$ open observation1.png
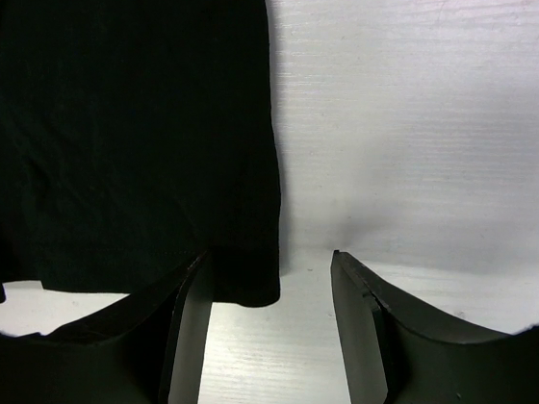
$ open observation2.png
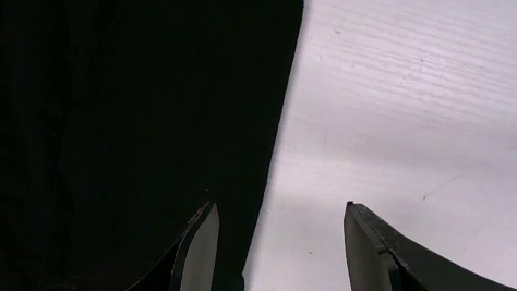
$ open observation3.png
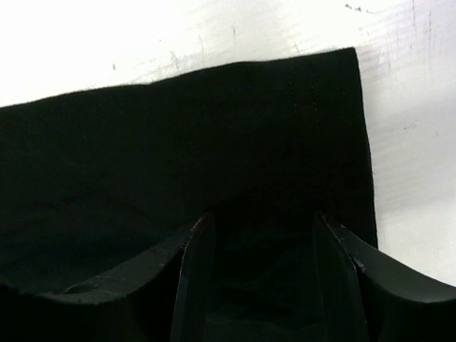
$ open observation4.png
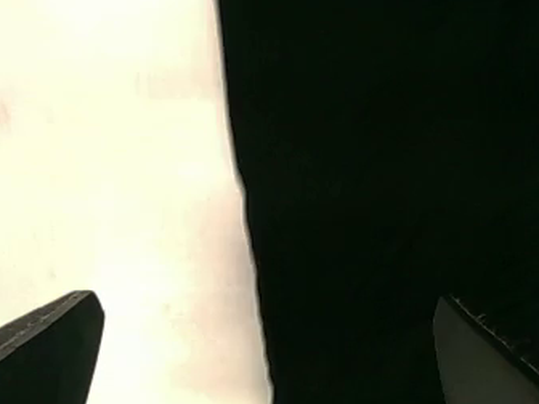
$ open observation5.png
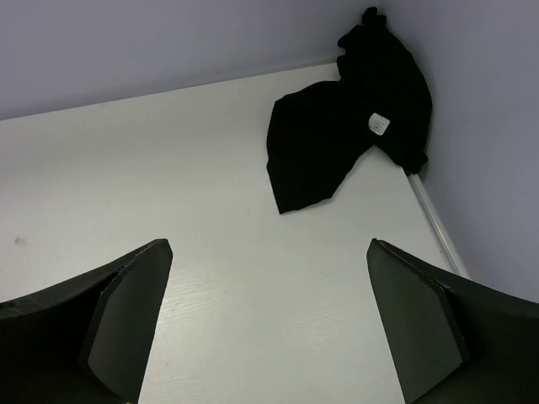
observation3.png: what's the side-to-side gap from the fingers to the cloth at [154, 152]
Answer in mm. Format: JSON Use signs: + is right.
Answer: {"right_mm": -44}
